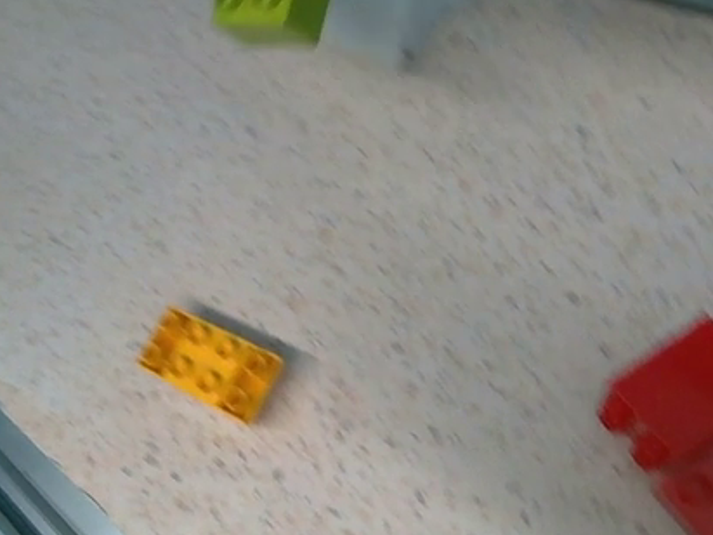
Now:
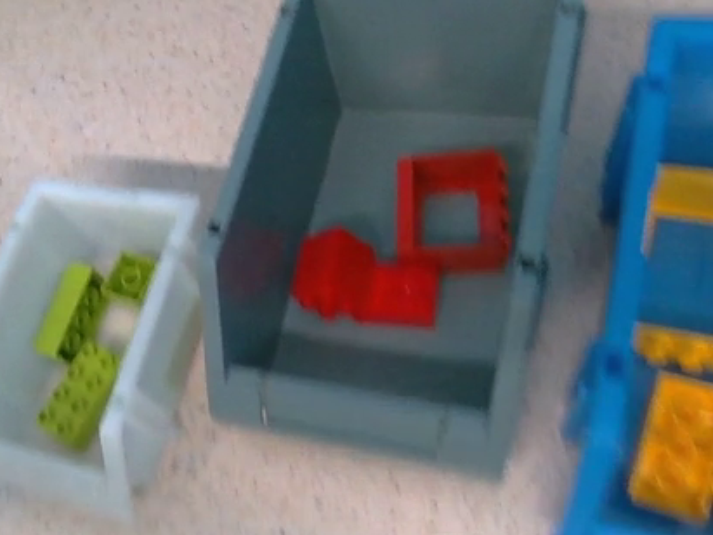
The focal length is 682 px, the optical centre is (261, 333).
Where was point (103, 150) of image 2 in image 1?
out of view
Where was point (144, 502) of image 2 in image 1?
[403, 75]
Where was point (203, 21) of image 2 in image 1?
out of view
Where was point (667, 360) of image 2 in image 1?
out of view
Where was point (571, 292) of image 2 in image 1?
out of view
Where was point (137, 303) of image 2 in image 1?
out of view
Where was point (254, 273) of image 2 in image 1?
out of view
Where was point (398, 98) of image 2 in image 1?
out of view
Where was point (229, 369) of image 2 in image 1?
out of view
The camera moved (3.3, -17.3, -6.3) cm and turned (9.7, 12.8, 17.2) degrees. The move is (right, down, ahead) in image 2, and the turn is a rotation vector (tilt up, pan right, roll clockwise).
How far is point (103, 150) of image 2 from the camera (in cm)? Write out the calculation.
In image 1: out of view, so can't triangulate
Depth: about 52.6 cm
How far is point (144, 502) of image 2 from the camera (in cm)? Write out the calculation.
In image 1: (403, 75)
Lens distortion: small
Corrected for the turn = (403, 75) rotated by (-9.7, -12.8, -17.2) degrees = (187, 195)
Disparity in y = 195 - 502 = -307 px
Pixels from centre = 195 - 333 = -138 px
Depth = (focal length * move down - pixels from centre * move ahead) / disparity = (682 * (-17.3) - (-138) * (-6.3)) / (-307) = (-11798.6 - 869.4) / (-307) = -12668 / (-307) = 41.3 cm
